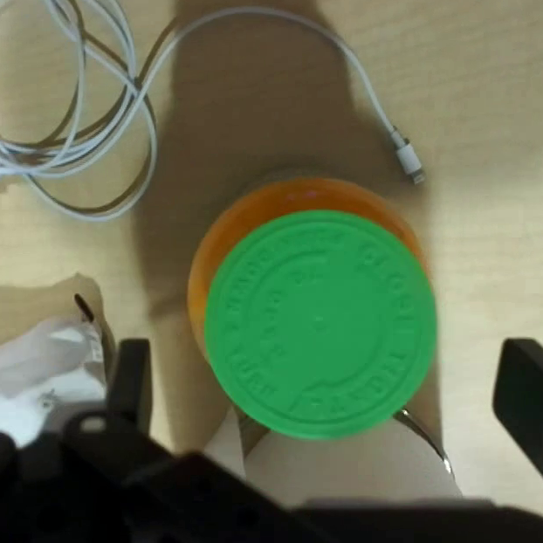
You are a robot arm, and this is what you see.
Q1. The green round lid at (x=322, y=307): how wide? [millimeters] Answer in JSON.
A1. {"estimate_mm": 72}

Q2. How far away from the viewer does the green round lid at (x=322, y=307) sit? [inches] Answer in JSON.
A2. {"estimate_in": 8.0}

